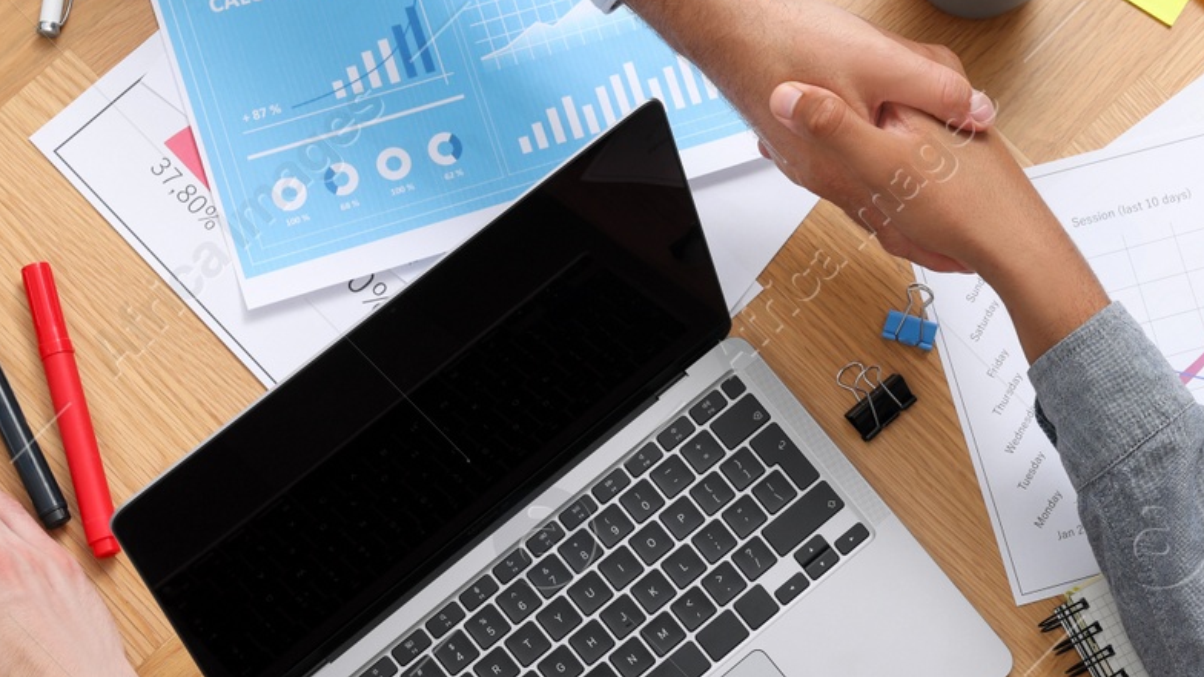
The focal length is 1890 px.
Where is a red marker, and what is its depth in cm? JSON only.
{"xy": [69, 407], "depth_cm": 86.5}
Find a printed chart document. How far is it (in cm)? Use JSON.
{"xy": [197, 247], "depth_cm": 89.2}
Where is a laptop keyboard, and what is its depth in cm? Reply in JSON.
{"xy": [578, 636], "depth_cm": 85.6}
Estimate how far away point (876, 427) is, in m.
0.90
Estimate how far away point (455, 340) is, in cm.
82.8
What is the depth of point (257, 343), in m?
0.89
